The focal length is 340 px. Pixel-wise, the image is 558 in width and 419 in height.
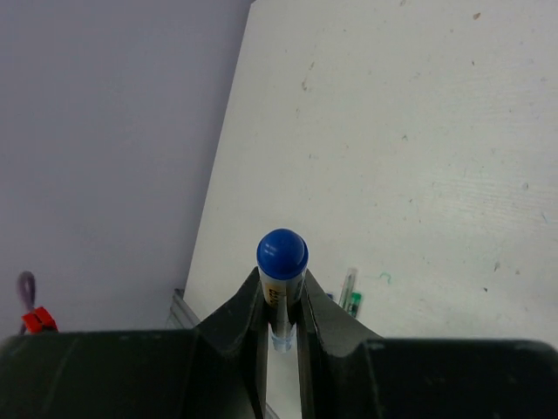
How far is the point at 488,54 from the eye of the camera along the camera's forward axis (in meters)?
0.300

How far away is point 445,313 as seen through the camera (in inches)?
11.52

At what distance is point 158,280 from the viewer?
807mm

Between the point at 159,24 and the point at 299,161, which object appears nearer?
the point at 299,161

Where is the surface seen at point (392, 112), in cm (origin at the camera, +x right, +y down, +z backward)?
(11.8, -11.4, -37.9)

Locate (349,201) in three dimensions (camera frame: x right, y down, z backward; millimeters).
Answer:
(75, -16, -409)

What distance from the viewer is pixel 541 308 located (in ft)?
0.781

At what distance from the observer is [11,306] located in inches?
25.91

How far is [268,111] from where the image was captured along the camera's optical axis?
2.022 ft

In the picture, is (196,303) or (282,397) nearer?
(282,397)

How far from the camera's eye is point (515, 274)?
255mm

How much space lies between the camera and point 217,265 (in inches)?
26.53

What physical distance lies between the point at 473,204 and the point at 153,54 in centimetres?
69.8

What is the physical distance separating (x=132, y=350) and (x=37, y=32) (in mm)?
798

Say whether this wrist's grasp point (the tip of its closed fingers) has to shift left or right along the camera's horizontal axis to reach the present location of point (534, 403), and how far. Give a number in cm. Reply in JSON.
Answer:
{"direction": "right", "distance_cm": 2.3}

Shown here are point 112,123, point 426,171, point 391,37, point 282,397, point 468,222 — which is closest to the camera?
point 468,222

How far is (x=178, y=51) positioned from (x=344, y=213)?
1.888 feet

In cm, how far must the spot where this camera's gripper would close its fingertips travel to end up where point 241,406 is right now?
9.0

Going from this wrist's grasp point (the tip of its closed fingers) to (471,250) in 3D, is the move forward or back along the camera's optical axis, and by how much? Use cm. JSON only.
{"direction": "forward", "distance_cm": 13.5}

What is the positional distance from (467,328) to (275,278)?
0.251 m

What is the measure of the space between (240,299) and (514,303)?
9.50 inches

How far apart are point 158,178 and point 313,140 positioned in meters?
0.430

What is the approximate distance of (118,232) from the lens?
2.431 feet

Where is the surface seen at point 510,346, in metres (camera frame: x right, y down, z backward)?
(0.022, 0.013, -0.034)

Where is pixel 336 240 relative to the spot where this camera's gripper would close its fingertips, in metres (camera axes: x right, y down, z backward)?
(0.062, 0.013, -0.267)

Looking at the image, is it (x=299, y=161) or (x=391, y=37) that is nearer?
(x=391, y=37)

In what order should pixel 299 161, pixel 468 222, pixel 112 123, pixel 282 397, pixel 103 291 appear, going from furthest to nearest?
1. pixel 103 291
2. pixel 112 123
3. pixel 299 161
4. pixel 282 397
5. pixel 468 222
